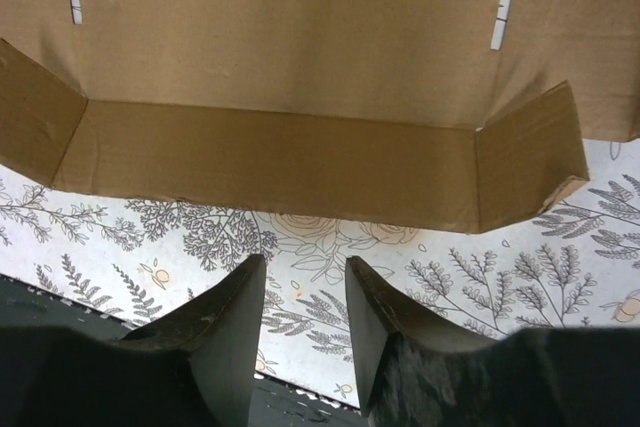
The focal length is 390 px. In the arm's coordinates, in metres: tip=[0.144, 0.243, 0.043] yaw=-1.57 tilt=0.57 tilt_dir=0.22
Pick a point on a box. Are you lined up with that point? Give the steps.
Box: pixel (340, 108)
Going straight down, the gripper lands at: (316, 230)
Offset right in the picture ≈ 0.011 m
Offset up in the picture ≈ 0.056 m
Picture right, in the arm's axes = (cos(yaw), sin(yaw)) = (cos(-1.57), sin(-1.57)) = (0.001, -1.000)
Picture up, in the arm's axes = (-sin(yaw), cos(yaw)) = (1.000, 0.001)
Move = offset right · picture right + offset up · picture up = 0.011 · (0.001, -1.000) + 0.056 · (1.000, 0.001) = (0.056, -0.011) m
Target = tip + move = (0.144, 0.243) + (0.056, -0.011) = (0.200, 0.232) m
Length of the move = √(0.056² + (-0.011)²) = 0.057 m
Lined up (within 0.02 m)? 0.057 ≥ 0.02, so no
